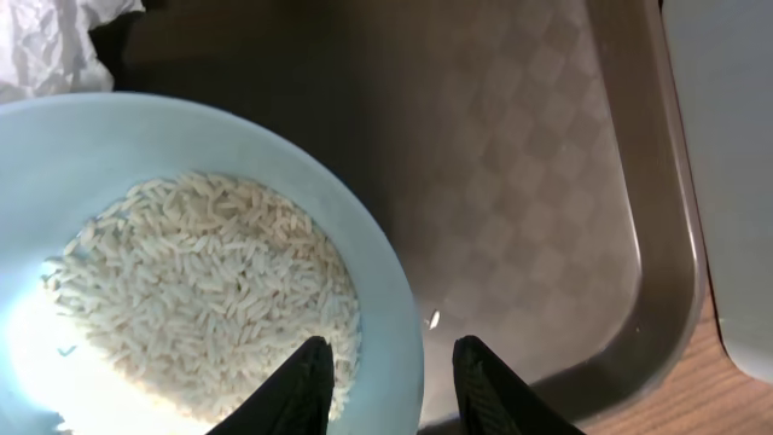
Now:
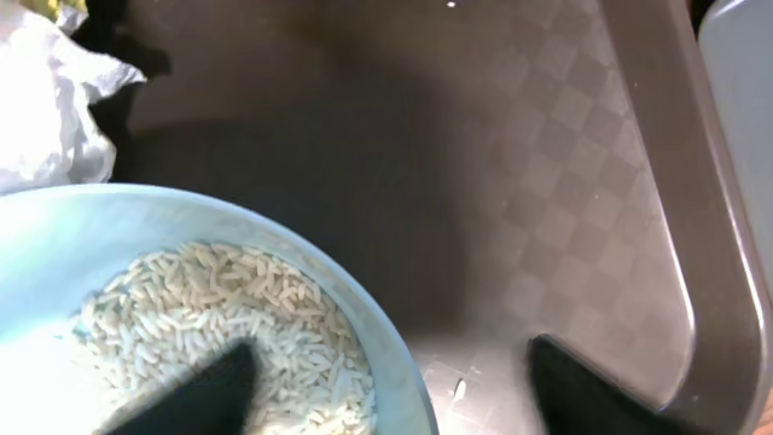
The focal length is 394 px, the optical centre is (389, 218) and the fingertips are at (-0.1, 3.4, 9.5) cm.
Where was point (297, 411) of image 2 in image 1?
[289, 328]
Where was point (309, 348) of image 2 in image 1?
[300, 274]
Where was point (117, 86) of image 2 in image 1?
[117, 13]
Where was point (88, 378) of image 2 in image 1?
[88, 298]
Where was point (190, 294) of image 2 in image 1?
[187, 220]
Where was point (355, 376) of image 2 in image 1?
[342, 300]
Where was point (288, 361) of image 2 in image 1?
[280, 284]
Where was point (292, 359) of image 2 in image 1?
[285, 282]
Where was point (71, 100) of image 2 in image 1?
[73, 24]
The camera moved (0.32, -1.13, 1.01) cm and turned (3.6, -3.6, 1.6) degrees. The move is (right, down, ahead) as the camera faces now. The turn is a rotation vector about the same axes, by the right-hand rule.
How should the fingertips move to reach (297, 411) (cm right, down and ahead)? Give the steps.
Match in image 1: (289, 328)
Lens distortion: small
Without the rotation = (289, 328) rotated by (-3.6, 3.6, -1.6) degrees = (317, 356)
Disparity in y = 356 - 411 = -55 px
Pixels from centre = 356 - 218 = 138 px
Depth = (focal length * move down - pixels from centre * move ahead) / disparity = (394 * (-1.13) - 138 * 1.01) / (-55) = (-445.22 - 139.38) / (-55) = -584.6 / (-55) = 10.6 cm
Right of the camera = (x - centre x) * depth / focal length = (297 - 389) * 10.6 / 394 = -2.5 cm
Down from the camera = (y - centre y) * depth / focal length = (411 - 218) * 10.6 / 394 = 5.2 cm
Offset = (right, down, depth) - fingertips = (-2.5, 5.2, 10.6) - (-0.1, 3.4, 9.5) = (-2.4, 1.8, 1.1) cm
Is that point where the fingertips would close? no
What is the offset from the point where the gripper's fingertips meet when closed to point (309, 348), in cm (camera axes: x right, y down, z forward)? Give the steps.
Match in image 1: (300, 274)
Lens distortion: small
Without the rotation = (300, 274) rotated by (-3.6, 3.6, -1.6) degrees = (327, 301)
Disparity in y = 301 - 348 = -47 px
Pixels from centre = 301 - 218 = 83 px
Depth = (focal length * move down - pixels from centre * move ahead) / disparity = (394 * (-1.13) - 83 * 1.01) / (-47) = (-445.22 - 83.83) / (-47) = -529.05 / (-47) = 11.3 cm
Right of the camera = (x - centre x) * depth / focal length = (309 - 389) * 11.3 / 394 = -2.3 cm
Down from the camera = (y - centre y) * depth / focal length = (348 - 218) * 11.3 / 394 = 3.7 cm
Offset = (right, down, depth) - fingertips = (-2.3, 3.7, 11.3) - (-0.1, 3.4, 9.5) = (-2.2, 0.3, 1.8) cm
Is that point where the fingertips would close? maybe
